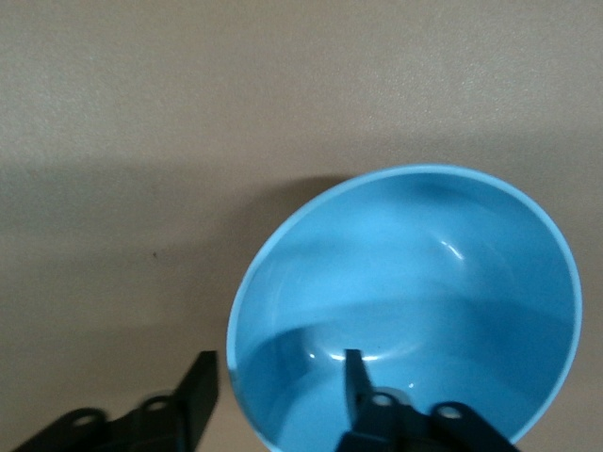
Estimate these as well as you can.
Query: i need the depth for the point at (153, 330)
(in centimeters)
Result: 18.3cm
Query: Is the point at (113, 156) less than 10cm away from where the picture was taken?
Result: no
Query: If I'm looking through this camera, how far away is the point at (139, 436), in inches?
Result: 3.7in
